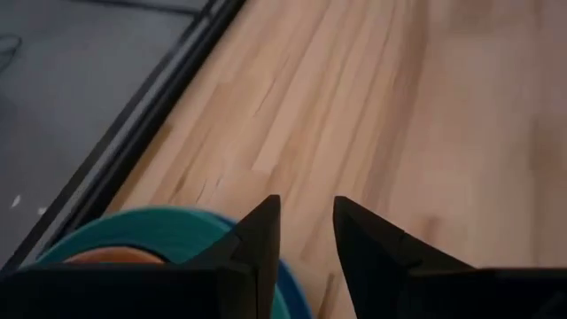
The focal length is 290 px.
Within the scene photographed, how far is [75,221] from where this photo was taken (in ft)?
0.906

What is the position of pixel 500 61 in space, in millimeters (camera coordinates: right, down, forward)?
(245, -115, 323)

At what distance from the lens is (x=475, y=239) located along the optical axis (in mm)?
239

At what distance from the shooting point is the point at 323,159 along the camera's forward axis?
295 millimetres

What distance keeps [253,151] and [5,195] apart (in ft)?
1.116

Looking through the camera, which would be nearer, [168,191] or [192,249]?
[192,249]

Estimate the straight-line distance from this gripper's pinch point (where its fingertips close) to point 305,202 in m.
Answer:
0.167

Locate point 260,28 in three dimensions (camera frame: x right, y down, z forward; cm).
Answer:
(-3.6, -19.2, 41.0)

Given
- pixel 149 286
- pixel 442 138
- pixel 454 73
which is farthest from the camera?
pixel 454 73

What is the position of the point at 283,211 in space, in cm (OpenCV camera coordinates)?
(-0.2, 4.7, 27.4)

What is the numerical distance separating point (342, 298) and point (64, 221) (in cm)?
27.0

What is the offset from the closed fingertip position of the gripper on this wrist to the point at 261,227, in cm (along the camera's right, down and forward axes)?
(-1.7, -0.2, -3.3)

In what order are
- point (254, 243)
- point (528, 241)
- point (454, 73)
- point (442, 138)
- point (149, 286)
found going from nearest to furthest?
1. point (149, 286)
2. point (254, 243)
3. point (528, 241)
4. point (442, 138)
5. point (454, 73)

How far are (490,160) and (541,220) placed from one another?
6.3cm

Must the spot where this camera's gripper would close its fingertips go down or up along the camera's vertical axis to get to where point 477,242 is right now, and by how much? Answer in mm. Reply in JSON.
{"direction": "down", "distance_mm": 48}

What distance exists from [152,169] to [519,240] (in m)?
0.355

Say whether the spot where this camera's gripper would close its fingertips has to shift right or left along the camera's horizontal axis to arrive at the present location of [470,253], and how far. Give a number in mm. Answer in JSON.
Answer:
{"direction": "right", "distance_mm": 143}

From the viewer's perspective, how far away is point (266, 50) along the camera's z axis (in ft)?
1.264

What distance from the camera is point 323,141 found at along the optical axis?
1.001 feet

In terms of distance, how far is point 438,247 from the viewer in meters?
0.240

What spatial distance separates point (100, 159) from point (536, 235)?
1.416ft

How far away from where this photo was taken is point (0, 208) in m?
0.357

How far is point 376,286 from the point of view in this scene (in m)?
0.071

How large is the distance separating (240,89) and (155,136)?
11.7cm

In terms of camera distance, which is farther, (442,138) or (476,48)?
(476,48)

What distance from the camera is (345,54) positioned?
0.363m
